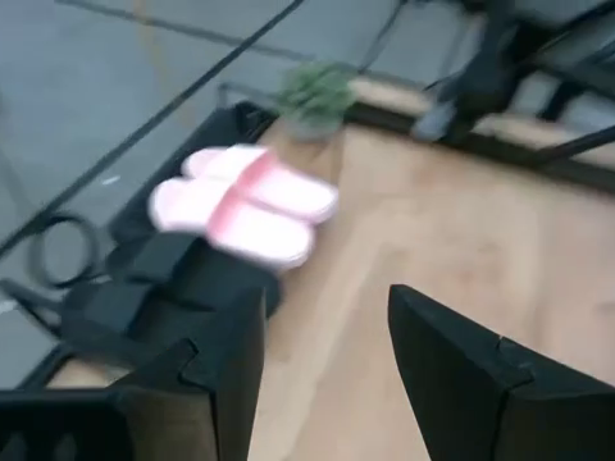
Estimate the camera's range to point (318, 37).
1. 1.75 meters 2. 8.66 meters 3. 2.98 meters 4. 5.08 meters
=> 3.
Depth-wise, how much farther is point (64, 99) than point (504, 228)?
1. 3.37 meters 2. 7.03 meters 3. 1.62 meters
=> 3.
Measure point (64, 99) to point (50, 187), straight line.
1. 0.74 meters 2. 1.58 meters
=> 1.
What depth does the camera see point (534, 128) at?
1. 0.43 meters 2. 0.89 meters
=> 2.
